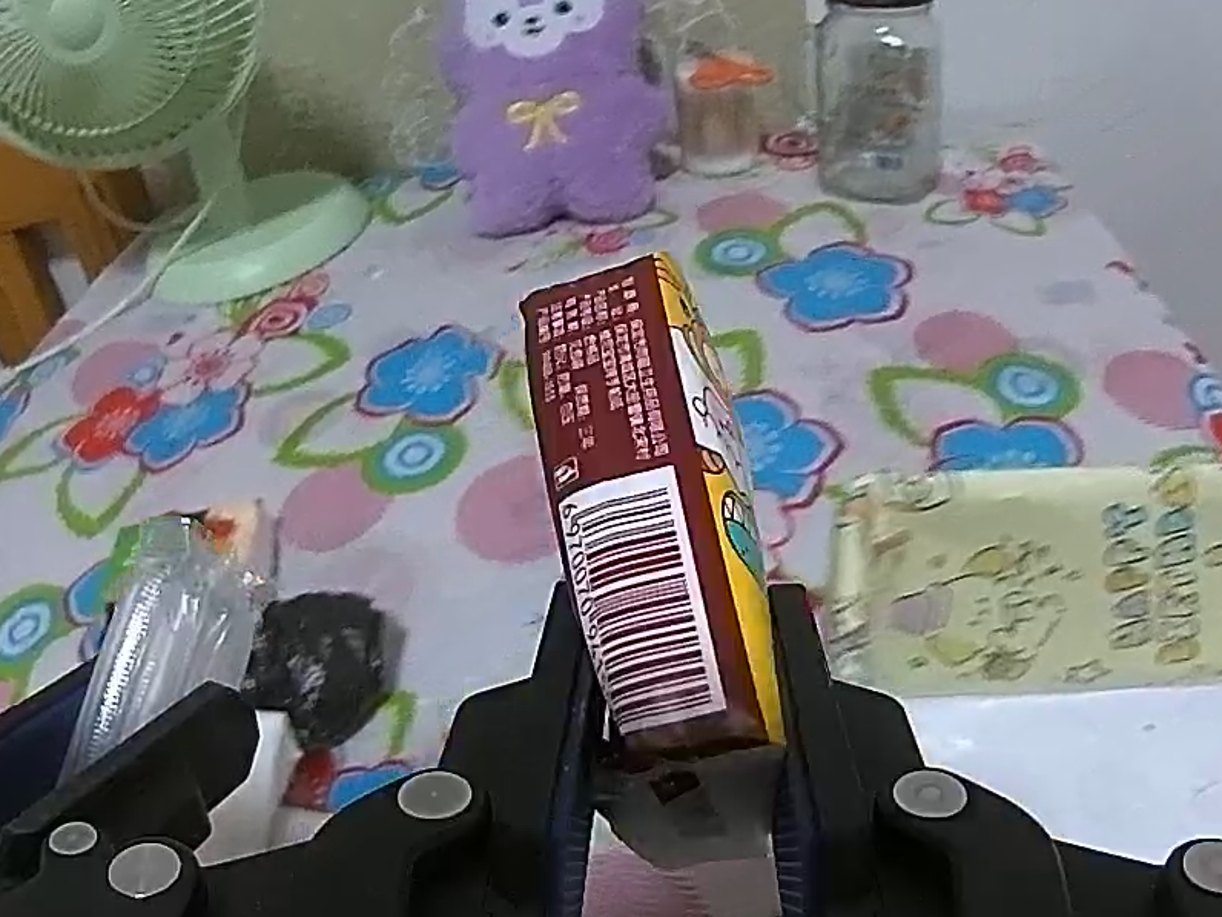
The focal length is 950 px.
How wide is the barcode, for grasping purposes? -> 0.5 inches
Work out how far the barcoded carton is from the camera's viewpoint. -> 4.5 inches
